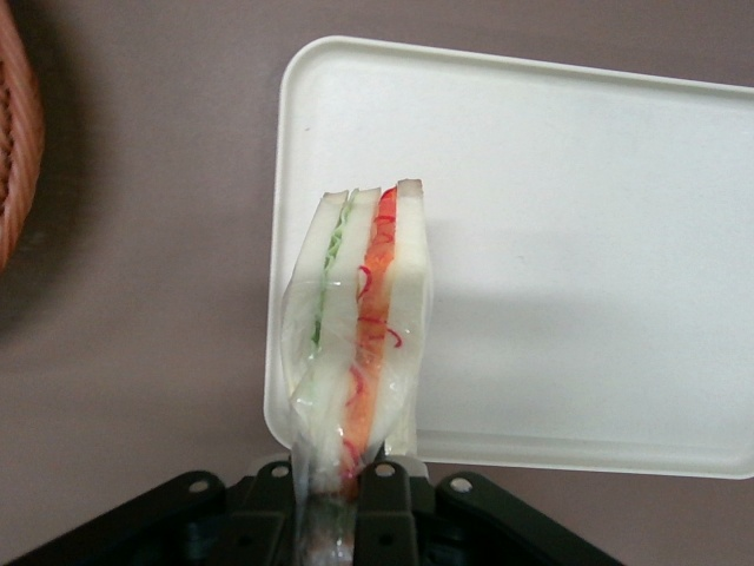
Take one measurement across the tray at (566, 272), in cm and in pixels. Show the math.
Physical span ≈ 26.9 cm
Edges: (506, 465), (529, 61)
Apparent span = √((529 − 506)² + (465 − 61)²) = 405 px
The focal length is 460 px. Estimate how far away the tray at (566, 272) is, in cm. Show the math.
Depth = focal length × physical span / apparent span = 460 × 26.9 / 405 = 30.6 cm
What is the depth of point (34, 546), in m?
0.328
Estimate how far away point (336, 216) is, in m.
0.193
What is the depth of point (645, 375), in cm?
32.6
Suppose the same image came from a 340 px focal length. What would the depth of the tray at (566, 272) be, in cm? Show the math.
Depth = focal length × physical span / apparent span = 340 × 26.9 / 405 = 22.6 cm
